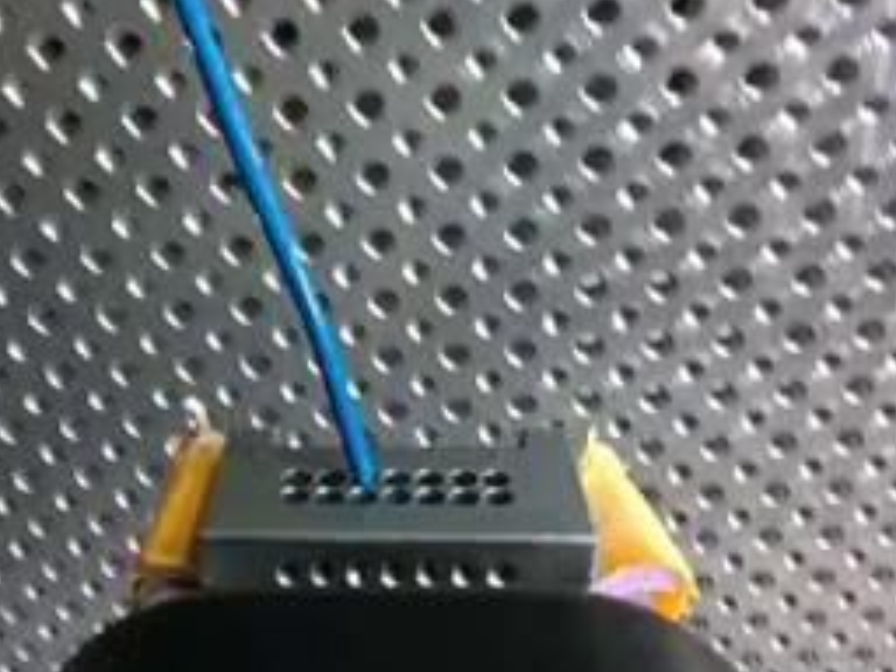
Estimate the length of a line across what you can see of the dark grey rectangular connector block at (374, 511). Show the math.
True size ≈ 3.9 cm
Endpoints: (208, 511), (586, 511)
Size in pixels = 586 - 208 = 378 px
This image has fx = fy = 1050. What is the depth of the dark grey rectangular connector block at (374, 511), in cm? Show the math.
Distance from the camera = focal length * true size / size in pixels = 1050 * 3.9 / 378 = 10.8 cm
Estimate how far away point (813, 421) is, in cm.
32.7
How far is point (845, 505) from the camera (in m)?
0.344
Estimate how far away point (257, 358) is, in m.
0.323
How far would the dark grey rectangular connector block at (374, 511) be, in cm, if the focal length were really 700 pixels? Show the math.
Distance from the camera = focal length * true size / size in pixels = 700 * 3.9 / 378 = 7.2 cm
